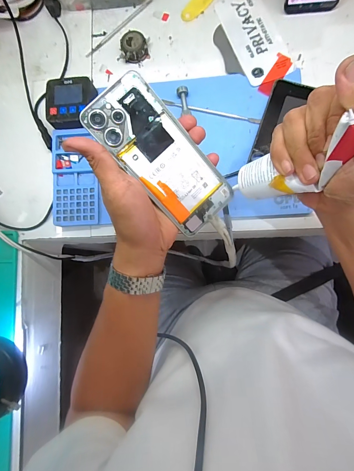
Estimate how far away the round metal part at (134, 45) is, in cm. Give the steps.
Edge pixels: (134, 30), (134, 64)
Real span across the line of sight ≈ 5.4 cm
Apparent span = 64 - 30 = 34 px
Focal length ≈ 260 px
Distance from the camera = focal length × real span / apparent span = 260 × 5.4 / 34 = 41.3 cm
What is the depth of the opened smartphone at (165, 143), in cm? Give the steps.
Edge pixels: (104, 90), (215, 214)
Real span across the line of sight ≈ 17.5 cm
Apparent span = √((215 - 104)² + (214 - 90)²) = 166 px
Distance from the camera = focal length × real span / apparent span = 260 × 17.5 / 166 = 27.4 cm
